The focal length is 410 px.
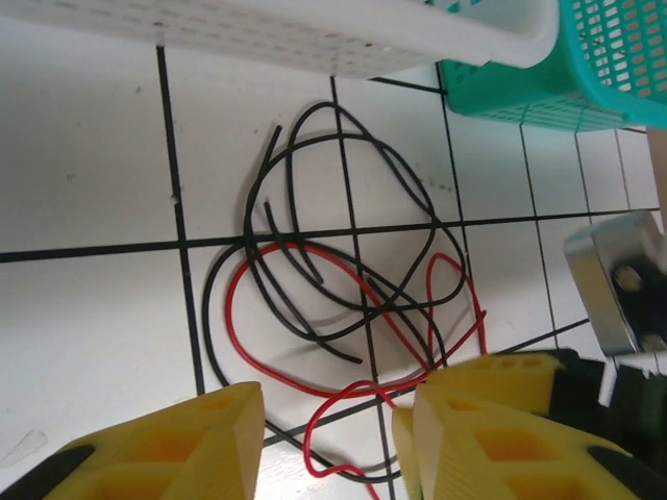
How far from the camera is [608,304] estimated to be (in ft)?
0.419

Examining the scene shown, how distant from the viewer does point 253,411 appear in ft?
0.273

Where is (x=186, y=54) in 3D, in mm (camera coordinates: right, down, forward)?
(-72, -97, 201)

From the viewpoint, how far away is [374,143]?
0.850ft

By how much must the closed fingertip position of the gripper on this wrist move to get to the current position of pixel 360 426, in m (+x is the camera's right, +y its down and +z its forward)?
(0.015, 0.064, 0.137)

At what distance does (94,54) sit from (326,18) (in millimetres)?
119

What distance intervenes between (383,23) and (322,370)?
6.53 inches

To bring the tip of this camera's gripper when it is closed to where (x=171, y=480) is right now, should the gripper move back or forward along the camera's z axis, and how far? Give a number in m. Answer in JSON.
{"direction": "back", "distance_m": 0.037}

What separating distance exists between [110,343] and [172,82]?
4.83 inches

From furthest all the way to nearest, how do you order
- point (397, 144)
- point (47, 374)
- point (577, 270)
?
point (397, 144), point (47, 374), point (577, 270)

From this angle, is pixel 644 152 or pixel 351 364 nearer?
pixel 351 364

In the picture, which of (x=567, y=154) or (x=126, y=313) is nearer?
(x=126, y=313)

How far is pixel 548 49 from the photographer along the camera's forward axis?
0.187 m

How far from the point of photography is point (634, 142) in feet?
1.646

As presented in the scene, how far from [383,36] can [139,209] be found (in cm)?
12.4

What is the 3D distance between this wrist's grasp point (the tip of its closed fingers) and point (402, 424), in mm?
86

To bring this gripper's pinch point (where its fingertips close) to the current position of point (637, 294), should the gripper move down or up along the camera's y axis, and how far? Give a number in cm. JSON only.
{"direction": "up", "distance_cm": 2.2}

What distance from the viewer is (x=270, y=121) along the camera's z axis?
0.732 ft

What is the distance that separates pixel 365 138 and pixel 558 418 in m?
0.179

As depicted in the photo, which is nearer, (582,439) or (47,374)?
(582,439)

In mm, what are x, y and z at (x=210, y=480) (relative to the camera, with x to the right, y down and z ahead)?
(-17, 32, 57)

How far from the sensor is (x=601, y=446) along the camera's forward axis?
6.4 centimetres

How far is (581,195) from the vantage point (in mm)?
409

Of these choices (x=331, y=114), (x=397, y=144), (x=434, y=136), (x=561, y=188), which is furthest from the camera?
(x=561, y=188)

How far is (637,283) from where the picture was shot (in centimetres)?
12.2

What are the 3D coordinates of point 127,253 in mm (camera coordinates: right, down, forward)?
(-88, 1, 176)

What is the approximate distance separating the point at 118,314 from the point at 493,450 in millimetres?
155
